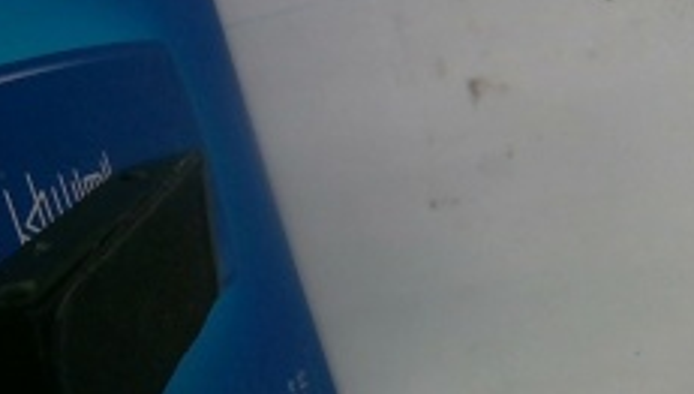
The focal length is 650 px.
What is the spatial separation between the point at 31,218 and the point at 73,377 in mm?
62

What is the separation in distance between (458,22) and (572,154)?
0.059 m

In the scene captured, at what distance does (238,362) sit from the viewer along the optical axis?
0.183 m

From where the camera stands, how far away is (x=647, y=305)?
8.72 inches

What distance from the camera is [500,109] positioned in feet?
0.706

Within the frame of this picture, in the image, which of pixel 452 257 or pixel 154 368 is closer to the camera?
pixel 154 368

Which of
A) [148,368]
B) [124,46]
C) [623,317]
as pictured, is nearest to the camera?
[148,368]

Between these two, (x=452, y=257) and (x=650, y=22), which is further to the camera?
(x=452, y=257)

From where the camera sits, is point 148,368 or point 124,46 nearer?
point 148,368

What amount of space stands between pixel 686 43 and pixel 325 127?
12.5cm

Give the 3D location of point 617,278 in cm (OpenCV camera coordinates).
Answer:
(9.5, 2.9, 22.1)

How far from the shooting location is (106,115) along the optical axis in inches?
5.85

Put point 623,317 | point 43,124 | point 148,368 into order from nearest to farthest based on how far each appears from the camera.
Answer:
point 148,368 → point 43,124 → point 623,317

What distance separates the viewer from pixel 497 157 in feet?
0.720

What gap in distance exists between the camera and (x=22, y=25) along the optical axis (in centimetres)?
12.8

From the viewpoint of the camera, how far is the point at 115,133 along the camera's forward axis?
0.151m

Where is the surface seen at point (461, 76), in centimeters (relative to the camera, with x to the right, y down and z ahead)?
(3.9, -4.1, 21.5)

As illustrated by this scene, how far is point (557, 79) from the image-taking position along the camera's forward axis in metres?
0.209

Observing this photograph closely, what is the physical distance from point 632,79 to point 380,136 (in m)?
0.087

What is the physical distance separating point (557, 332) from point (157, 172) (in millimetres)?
180

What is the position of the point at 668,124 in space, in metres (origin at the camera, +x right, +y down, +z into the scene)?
(0.107, -0.024, 0.205)

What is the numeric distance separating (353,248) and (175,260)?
152 mm

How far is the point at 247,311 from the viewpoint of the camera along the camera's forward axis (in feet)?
0.641
